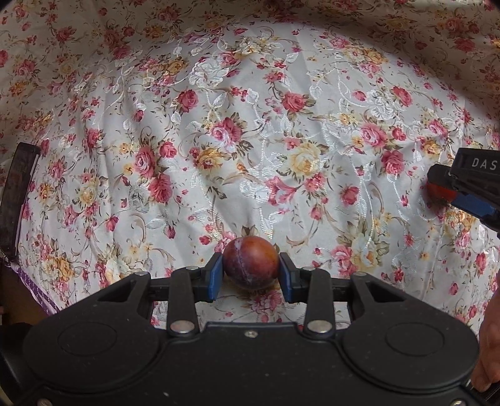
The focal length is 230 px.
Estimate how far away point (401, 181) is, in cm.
18.0
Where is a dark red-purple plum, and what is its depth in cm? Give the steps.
Location: (252, 264)
Edge pixels: (250, 235), (250, 289)
Span in the image = 289 - 235 = 54 px
Actual span ≈ 3.2 cm
Depth = focal length * actual span / span in the image = 230 * 3.2 / 54 = 13.6 cm
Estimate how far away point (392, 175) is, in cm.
18.1
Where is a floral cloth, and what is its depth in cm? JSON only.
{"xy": [250, 141], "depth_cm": 19.2}
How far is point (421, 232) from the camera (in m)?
0.170
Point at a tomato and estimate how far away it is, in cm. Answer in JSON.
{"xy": [436, 193], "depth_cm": 16.1}
